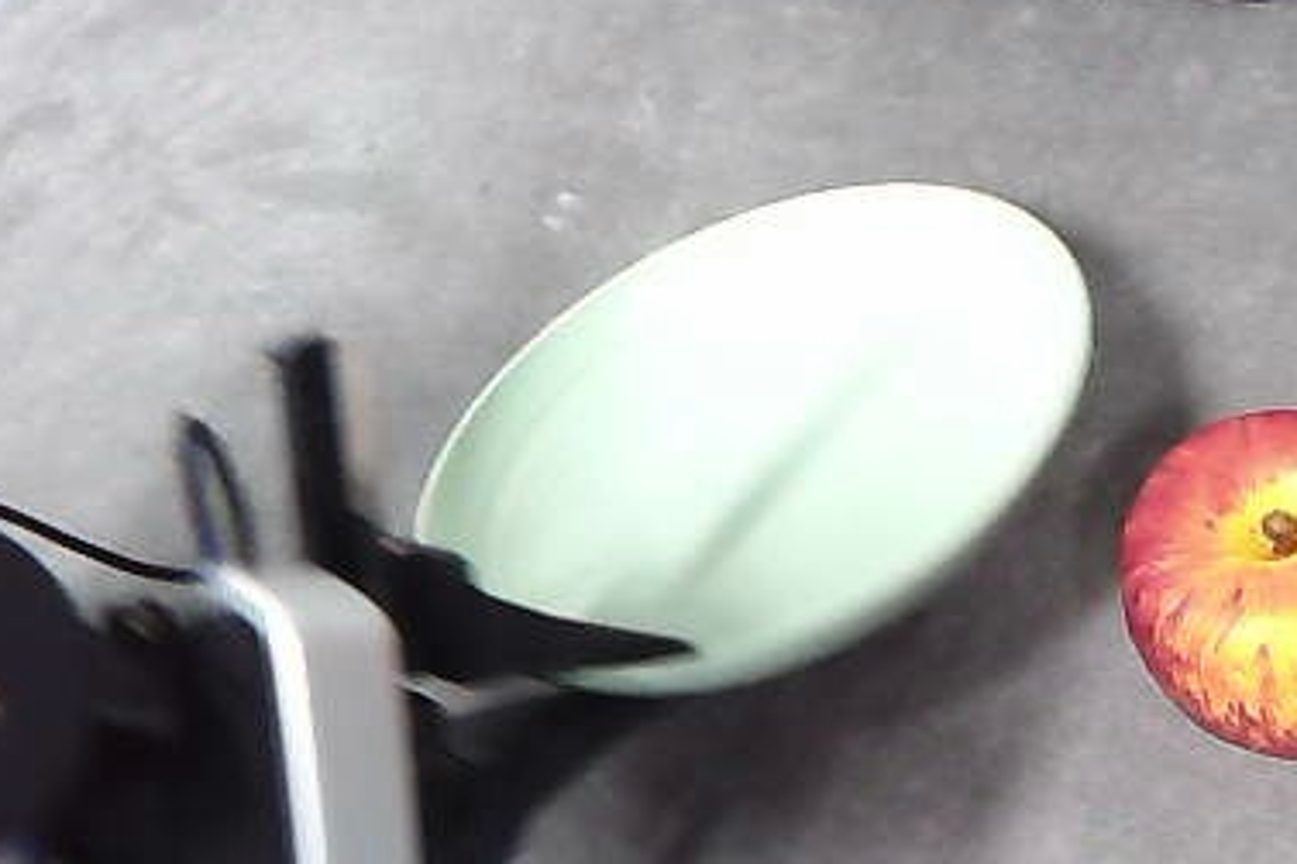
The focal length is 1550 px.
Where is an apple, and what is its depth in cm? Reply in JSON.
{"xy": [1288, 576], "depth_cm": 31.9}
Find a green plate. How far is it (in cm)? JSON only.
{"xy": [775, 432], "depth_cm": 45.0}
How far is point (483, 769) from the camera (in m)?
0.334
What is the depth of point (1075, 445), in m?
0.429
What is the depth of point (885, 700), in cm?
41.9
